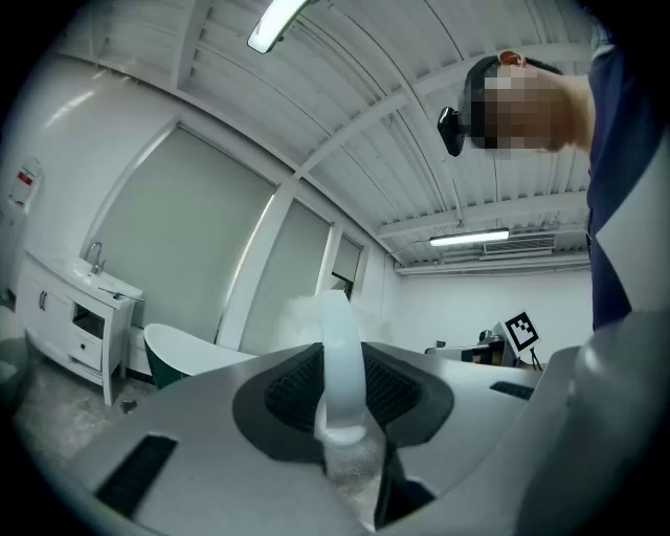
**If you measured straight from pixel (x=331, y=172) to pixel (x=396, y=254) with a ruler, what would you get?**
2.18 metres

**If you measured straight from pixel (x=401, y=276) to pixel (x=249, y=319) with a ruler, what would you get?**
3.42 metres

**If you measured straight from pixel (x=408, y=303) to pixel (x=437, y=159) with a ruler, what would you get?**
2.93 metres

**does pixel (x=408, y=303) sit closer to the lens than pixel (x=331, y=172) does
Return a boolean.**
False

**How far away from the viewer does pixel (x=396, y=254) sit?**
3.29 metres

